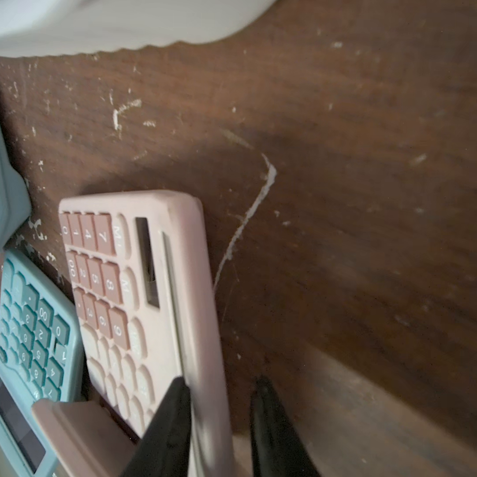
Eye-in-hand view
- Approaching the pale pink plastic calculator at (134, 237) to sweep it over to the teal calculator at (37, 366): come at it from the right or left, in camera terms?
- right
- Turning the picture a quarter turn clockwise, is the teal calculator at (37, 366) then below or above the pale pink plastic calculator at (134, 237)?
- above
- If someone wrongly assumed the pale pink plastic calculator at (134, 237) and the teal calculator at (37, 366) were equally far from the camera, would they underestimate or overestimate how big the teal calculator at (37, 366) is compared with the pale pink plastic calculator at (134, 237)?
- underestimate
